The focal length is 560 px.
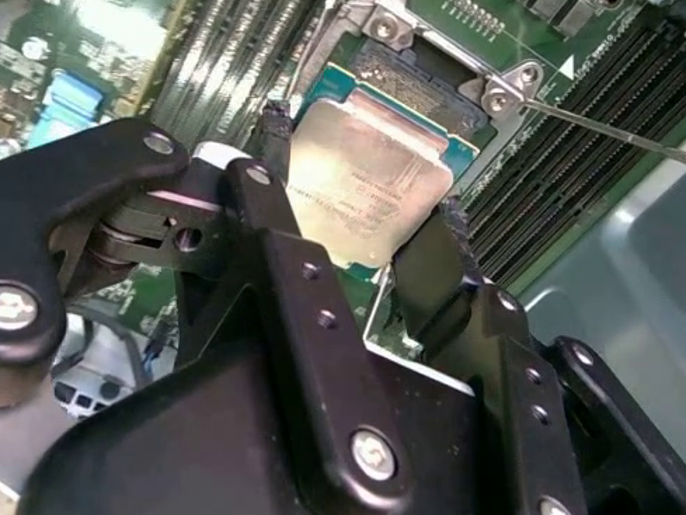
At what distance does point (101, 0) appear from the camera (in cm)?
17.3

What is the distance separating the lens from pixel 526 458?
0.077 metres

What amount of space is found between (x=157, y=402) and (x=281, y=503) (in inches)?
0.68

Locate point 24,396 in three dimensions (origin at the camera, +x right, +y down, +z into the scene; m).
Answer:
(-0.036, 0.016, 0.061)

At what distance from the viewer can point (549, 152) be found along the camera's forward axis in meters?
0.205

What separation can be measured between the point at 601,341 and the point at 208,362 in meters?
0.166

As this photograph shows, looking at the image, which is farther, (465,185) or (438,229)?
(465,185)

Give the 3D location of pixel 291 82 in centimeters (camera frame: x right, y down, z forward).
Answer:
(-1.8, -6.0, 18.8)

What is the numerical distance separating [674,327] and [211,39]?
17.3 centimetres

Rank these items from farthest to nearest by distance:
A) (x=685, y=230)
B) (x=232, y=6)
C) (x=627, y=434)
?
(x=685, y=230) → (x=232, y=6) → (x=627, y=434)

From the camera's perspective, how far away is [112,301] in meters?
0.249

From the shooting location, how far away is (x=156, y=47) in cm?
18.3

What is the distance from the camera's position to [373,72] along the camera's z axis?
0.605 feet

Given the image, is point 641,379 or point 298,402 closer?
point 298,402

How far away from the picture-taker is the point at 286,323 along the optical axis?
7.4cm

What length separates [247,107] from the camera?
19.3 cm

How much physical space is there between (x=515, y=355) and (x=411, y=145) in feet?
0.198

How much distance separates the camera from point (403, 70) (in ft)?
0.604

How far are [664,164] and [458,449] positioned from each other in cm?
17.3

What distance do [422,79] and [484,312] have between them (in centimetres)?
9.9

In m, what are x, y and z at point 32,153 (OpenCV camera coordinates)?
(-0.047, -0.016, 0.081)

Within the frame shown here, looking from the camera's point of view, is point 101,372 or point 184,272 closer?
point 184,272

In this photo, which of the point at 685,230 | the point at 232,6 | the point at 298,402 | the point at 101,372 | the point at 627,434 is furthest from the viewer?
the point at 101,372
